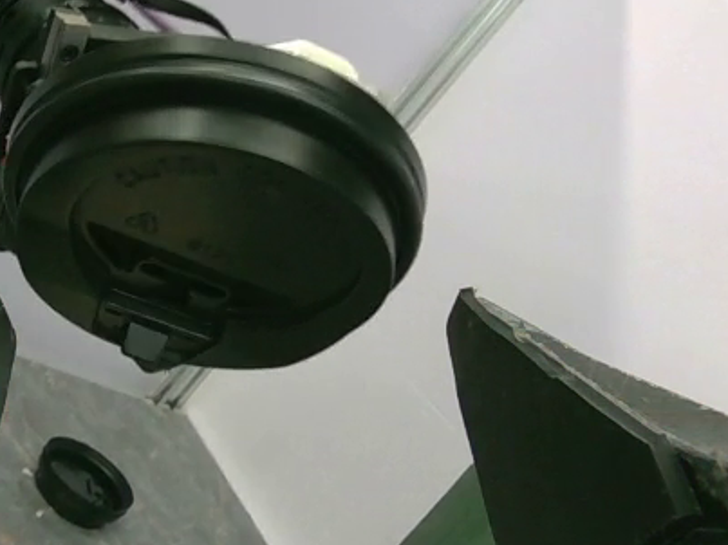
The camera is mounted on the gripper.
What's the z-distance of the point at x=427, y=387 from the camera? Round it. ~88 centimeters
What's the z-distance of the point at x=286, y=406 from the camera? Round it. ~97 centimeters
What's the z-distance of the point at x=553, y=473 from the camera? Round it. ~11 centimeters
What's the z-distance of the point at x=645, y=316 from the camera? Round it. ~80 centimeters
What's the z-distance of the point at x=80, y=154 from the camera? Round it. ~13 centimeters
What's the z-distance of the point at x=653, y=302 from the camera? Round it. ~80 centimeters
